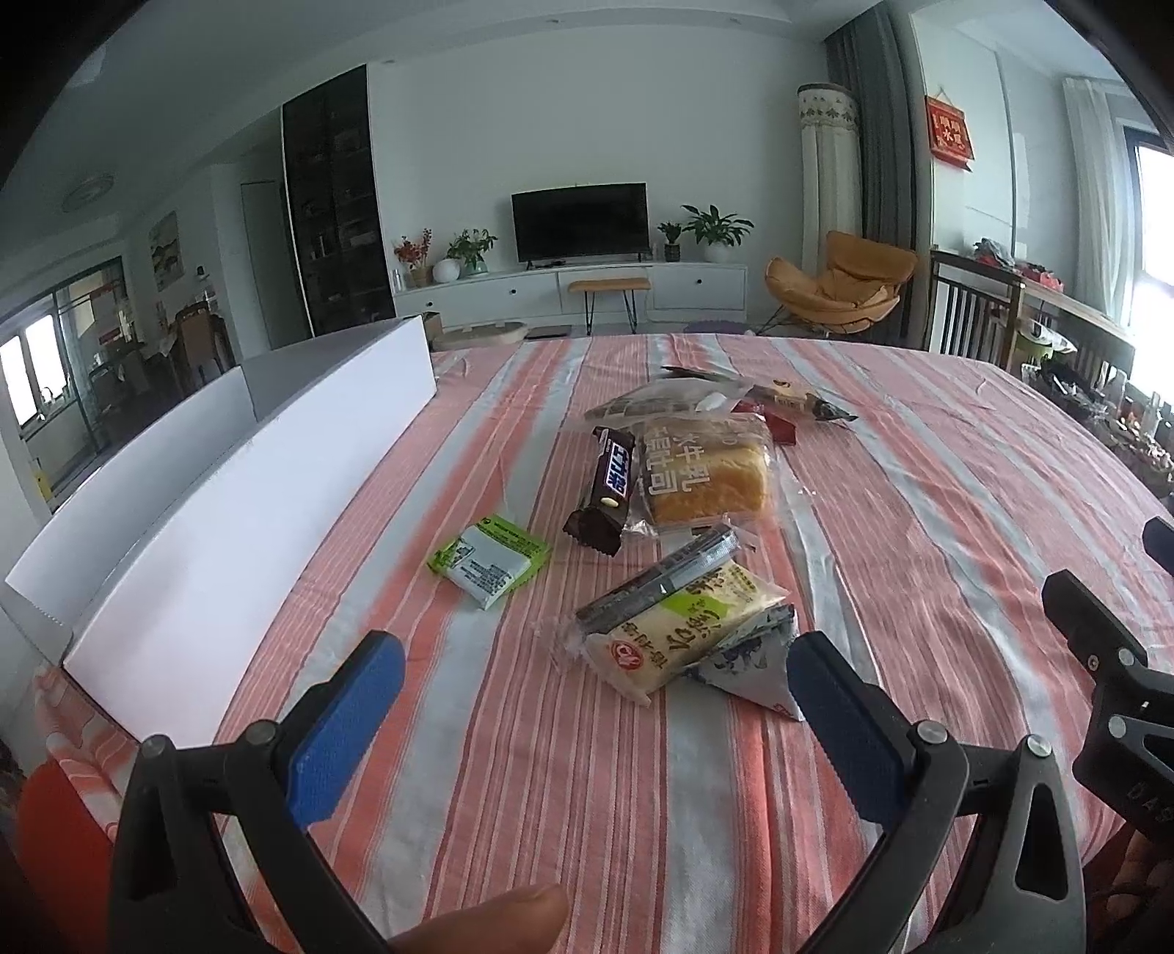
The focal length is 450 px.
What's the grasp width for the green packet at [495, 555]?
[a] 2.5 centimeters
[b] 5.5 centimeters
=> b
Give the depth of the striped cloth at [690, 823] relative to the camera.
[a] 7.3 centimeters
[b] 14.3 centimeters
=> b
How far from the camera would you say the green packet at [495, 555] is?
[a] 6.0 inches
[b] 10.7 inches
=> b
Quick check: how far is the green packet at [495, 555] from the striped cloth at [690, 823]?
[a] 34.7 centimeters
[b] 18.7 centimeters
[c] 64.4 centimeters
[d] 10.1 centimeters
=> b
